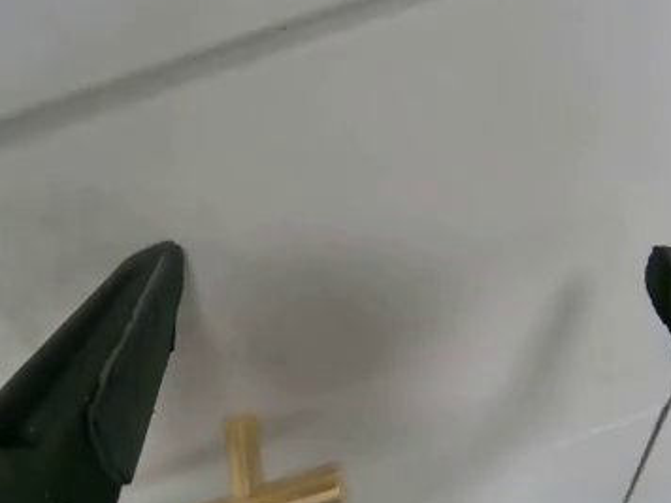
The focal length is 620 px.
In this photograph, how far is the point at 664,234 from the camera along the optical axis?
16.2 centimetres

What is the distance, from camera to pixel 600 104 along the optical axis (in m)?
0.13

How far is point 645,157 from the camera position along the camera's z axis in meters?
0.14

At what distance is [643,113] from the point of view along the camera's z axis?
132 mm

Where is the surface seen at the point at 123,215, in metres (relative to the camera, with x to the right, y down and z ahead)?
(-0.041, -0.007, 0.124)

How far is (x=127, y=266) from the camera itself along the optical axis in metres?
0.12

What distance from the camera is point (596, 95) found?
127mm

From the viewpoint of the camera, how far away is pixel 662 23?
118 millimetres

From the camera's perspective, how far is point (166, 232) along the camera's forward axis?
12.8 cm

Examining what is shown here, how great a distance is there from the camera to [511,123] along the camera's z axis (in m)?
0.13
